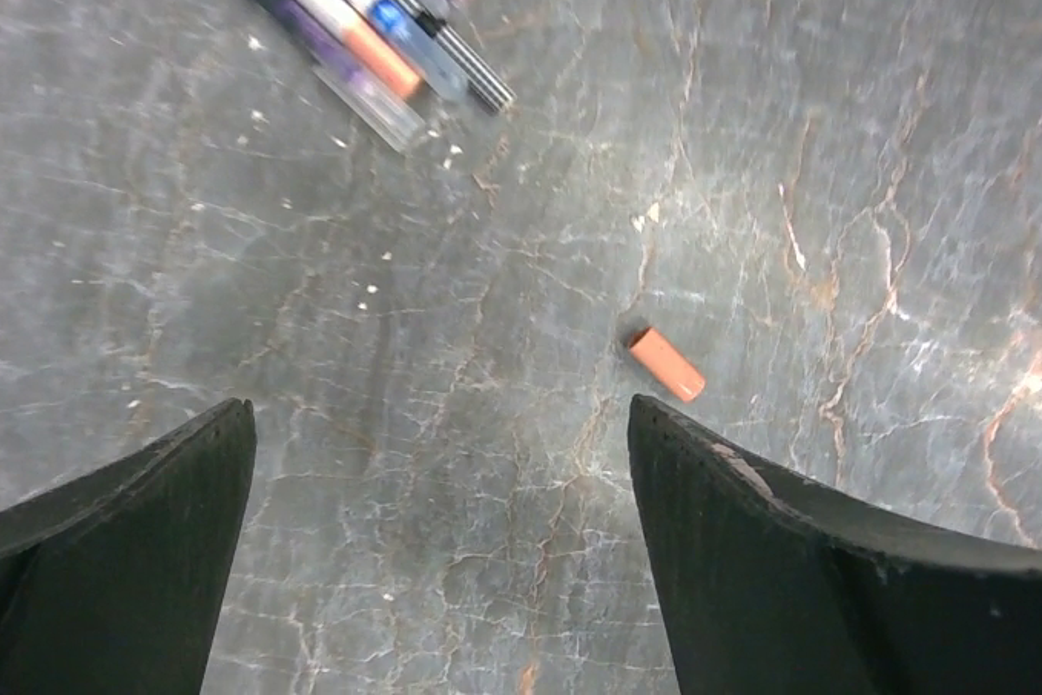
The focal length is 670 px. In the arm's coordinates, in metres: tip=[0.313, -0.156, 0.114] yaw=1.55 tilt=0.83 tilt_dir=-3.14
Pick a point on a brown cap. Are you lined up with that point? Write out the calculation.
Brown cap: at (651, 349)
Going straight down, the gripper lands at: (448, 362)
Error right in the picture ~ 0.076 m
Error up in the picture ~ 0.006 m
Picture right, in the arm's axes = (cos(yaw), sin(yaw)) = (cos(1.55), sin(1.55)) = (0.021, 1.000)
Picture up, in the arm's axes = (-sin(yaw), cos(yaw)) = (-1.000, 0.021)
Move = error right * picture right + error up * picture up = 0.076 * (0.021, 1.000) + 0.006 * (-1.000, 0.021) = (-0.004, 0.076) m
Target = tip + move = (0.313, -0.156) + (-0.004, 0.076) = (0.309, -0.080) m
Distance to move = sqrt((-0.004)**2 + 0.076**2) = 0.076 m
Lined up (within 0.02 m)? 0.076 >= 0.02, so no
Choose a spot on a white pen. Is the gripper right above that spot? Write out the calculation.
White pen: at (381, 11)
Going straight down, the gripper lands at: (448, 362)
Error right in the picture ~ -0.022 m
Error up in the picture ~ 0.126 m
Picture right, in the arm's axes = (cos(yaw), sin(yaw)) = (cos(1.55), sin(1.55)) = (0.021, 1.000)
Picture up, in the arm's axes = (-sin(yaw), cos(yaw)) = (-1.000, 0.021)
Move = error right * picture right + error up * picture up = -0.022 * (0.021, 1.000) + 0.126 * (-1.000, 0.021) = (-0.126, -0.019) m
Target = tip + move = (0.313, -0.156) + (-0.126, -0.019) = (0.187, -0.175) m
Distance to move = sqrt((-0.126)**2 + (-0.019)**2) = 0.127 m
Lined up (within 0.02 m)? 0.127 >= 0.02, so no
